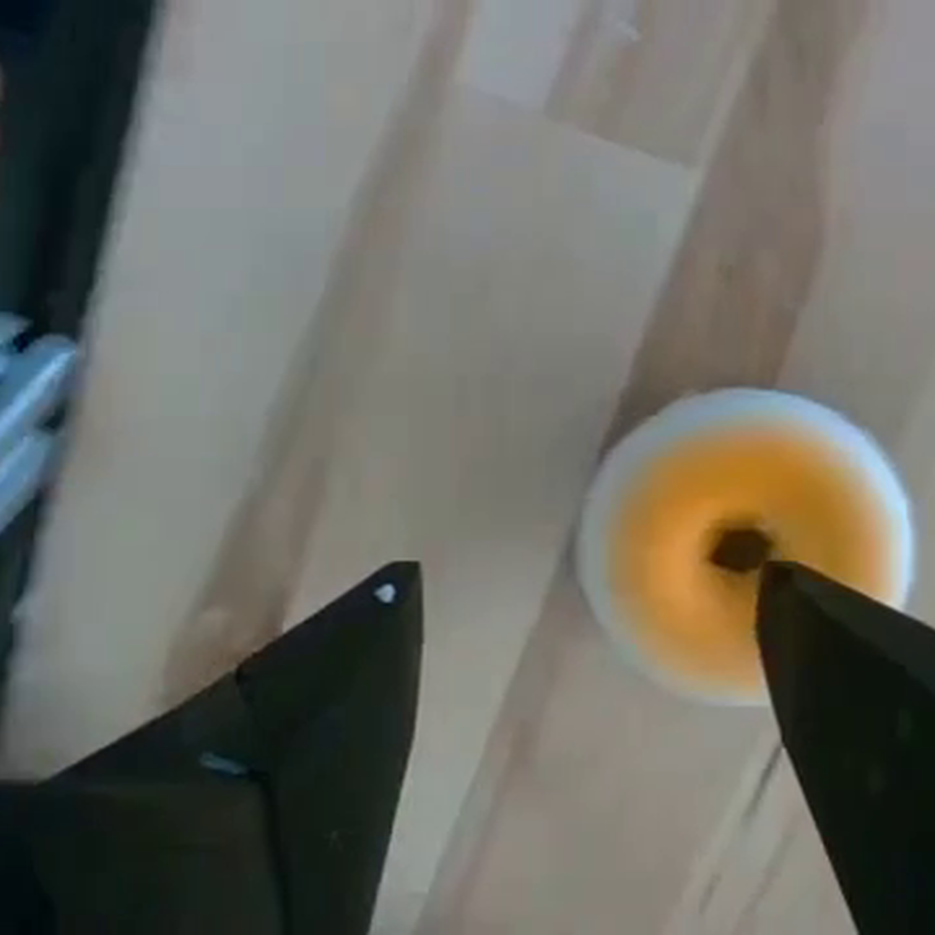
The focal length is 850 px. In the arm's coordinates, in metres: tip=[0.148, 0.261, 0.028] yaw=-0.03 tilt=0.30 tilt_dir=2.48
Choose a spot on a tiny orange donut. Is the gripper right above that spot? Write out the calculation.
Tiny orange donut: at (744, 544)
Going straight down, the gripper lands at: (637, 549)
Gap right in the picture ≈ 0.017 m
Gap up in the picture ≈ 0.002 m
Picture right, in the arm's axes = (cos(yaw), sin(yaw)) = (cos(-0.03), sin(-0.03)) = (1.000, -0.030)
Picture up, in the arm's axes = (-sin(yaw), cos(yaw)) = (0.030, 1.000)
Move = gap right × picture right + gap up × picture up = 0.017 × (1.000, -0.030) + 0.002 × (0.030, 1.000) = (0.017, 0.001) m
Goal = tip + move = (0.148, 0.261) + (0.017, 0.001) = (0.165, 0.262) m
Length of the move = √(0.017² + 0.001²) = 0.017 m
Lined up (within 0.02 m)? 0.017 < 0.02, so yes
